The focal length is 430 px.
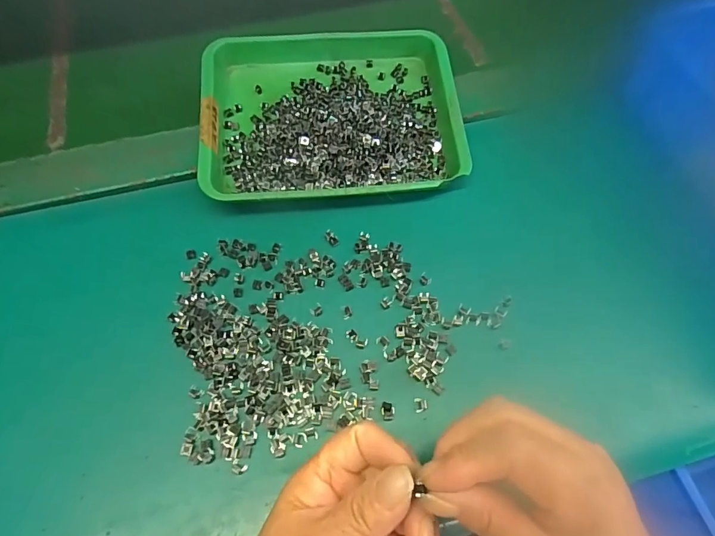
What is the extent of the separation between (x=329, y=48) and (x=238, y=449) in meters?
0.359

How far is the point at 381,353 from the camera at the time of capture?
0.974 feet

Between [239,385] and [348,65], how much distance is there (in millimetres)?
299

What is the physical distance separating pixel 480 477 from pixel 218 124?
329mm

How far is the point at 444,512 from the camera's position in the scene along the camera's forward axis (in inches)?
7.26

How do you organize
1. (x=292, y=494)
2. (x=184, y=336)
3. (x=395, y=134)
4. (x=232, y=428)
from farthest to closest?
(x=395, y=134) → (x=184, y=336) → (x=232, y=428) → (x=292, y=494)

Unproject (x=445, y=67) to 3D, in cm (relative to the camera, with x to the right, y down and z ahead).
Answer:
(7.9, -17.9, 38.6)

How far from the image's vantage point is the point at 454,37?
0.454 m

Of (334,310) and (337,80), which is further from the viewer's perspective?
(337,80)

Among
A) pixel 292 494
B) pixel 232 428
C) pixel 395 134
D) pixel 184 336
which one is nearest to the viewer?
pixel 292 494

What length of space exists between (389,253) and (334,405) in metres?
0.119

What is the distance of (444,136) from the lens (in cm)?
37.3

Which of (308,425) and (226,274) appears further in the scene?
(226,274)

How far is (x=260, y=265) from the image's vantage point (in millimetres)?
329

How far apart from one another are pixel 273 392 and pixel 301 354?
30mm

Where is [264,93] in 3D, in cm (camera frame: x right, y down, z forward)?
(-8.4, -15.8, 39.4)

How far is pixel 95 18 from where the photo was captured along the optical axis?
498mm

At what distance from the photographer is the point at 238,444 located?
26.7cm

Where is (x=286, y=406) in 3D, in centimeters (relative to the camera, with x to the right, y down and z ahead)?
(-4.5, 8.9, 27.8)

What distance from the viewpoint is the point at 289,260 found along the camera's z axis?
0.331 meters

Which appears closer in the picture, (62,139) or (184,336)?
(184,336)

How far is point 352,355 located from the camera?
0.970 ft

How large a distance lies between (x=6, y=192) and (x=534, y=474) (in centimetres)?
42.6
